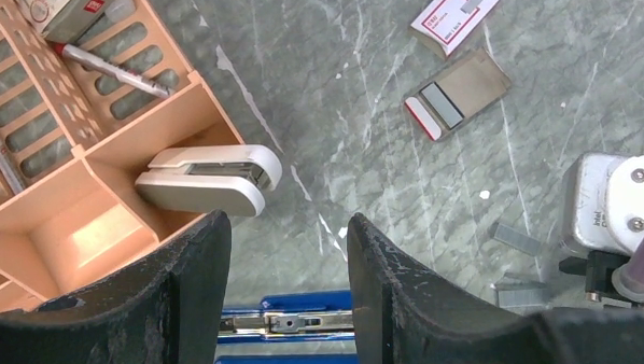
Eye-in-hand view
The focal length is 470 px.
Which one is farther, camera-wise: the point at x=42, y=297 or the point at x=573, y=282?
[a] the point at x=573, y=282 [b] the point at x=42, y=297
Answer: [a]
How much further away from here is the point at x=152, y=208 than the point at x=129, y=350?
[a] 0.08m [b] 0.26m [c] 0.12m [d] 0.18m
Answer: [b]
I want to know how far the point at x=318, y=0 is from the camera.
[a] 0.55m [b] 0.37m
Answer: [b]
